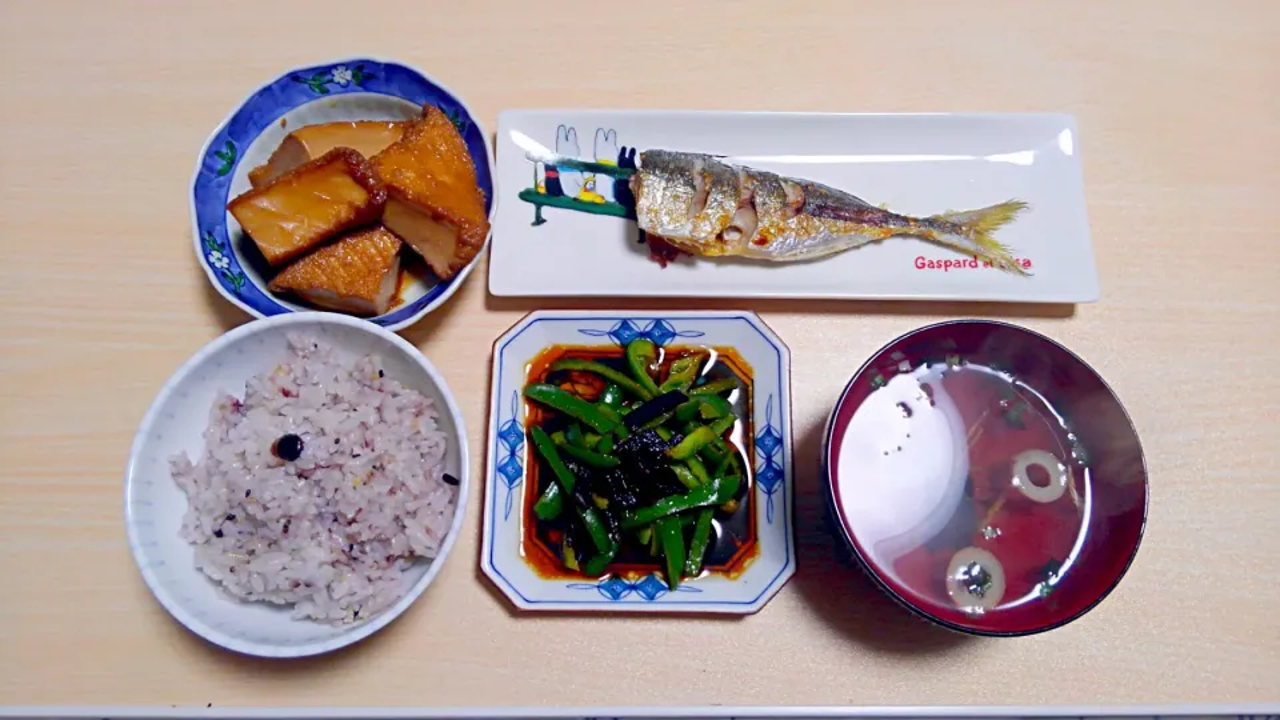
3D distance between the red lacquer soup bowl at x=986, y=478 and the bowl of rice at x=296, y=486: 9.2 inches
true distance the grilled fish at x=788, y=214 to the simmered fried tofu at x=434, y=194: 5.5 inches
farther of the white ceramic plate at x=826, y=158 and the simmered fried tofu at x=434, y=194: the white ceramic plate
true distance the blue and white floral plate at x=520, y=458 to the white ceramic plate at x=826, y=158: 7.3 inches
